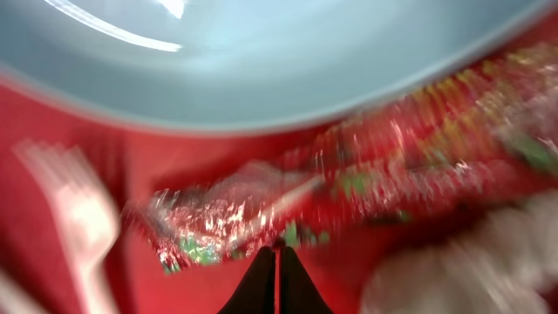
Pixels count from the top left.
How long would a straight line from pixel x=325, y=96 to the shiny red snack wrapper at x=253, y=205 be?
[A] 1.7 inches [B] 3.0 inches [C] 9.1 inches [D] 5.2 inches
[A] 1.7 inches
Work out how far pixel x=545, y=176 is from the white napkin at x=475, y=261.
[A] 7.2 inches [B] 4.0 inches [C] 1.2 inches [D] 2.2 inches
[C] 1.2 inches
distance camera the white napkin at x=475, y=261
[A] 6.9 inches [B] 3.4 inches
[B] 3.4 inches
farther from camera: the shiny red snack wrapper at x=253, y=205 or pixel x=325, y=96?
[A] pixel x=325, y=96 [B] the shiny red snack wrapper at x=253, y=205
[B] the shiny red snack wrapper at x=253, y=205
